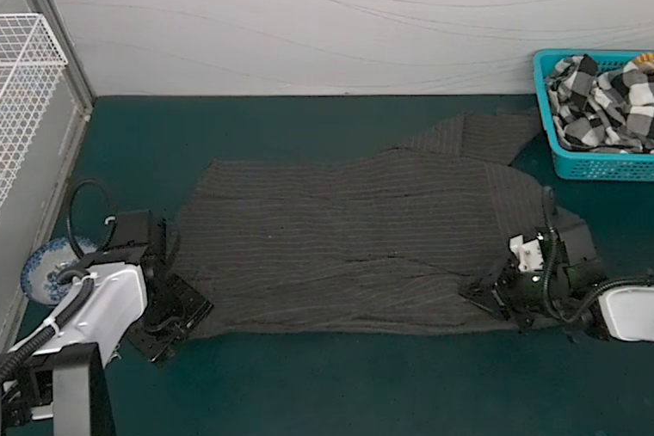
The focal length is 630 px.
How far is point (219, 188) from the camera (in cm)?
109.0
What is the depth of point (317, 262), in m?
0.989
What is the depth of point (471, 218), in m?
1.064
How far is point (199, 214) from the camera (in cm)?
105.5
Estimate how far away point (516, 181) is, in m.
1.092
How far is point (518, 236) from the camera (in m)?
0.952
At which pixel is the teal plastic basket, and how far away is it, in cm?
(577, 163), 105.7 cm
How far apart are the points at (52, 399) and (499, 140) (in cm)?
86.1
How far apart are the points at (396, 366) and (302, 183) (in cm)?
35.8
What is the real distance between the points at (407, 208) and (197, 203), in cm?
35.7
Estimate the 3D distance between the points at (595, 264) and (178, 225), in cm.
64.6
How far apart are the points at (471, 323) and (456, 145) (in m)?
0.351
